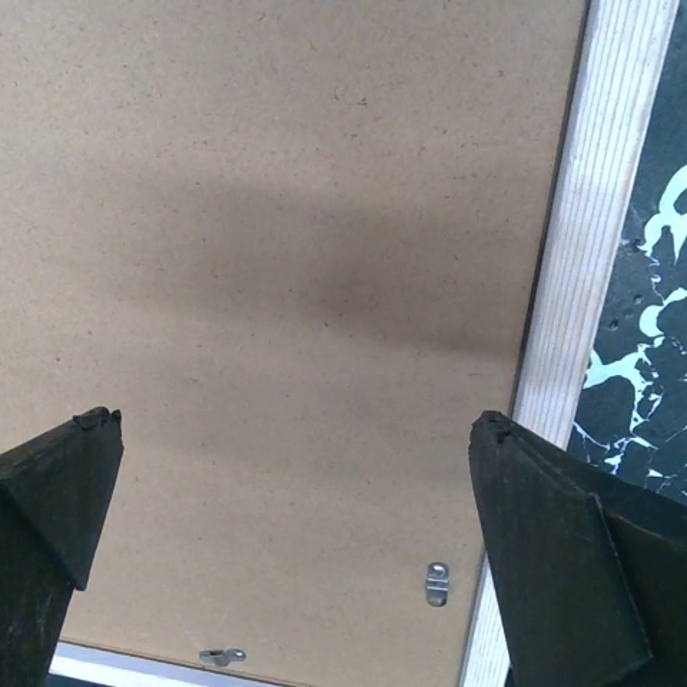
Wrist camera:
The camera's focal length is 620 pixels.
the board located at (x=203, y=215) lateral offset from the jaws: Left: 0.027 m.
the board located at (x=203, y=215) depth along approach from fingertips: 0.067 m.
